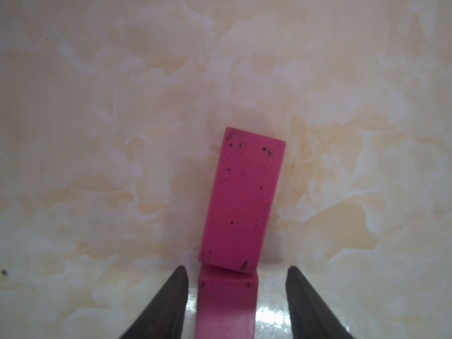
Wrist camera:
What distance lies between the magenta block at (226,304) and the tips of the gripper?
About 1.7 centimetres straight-line.
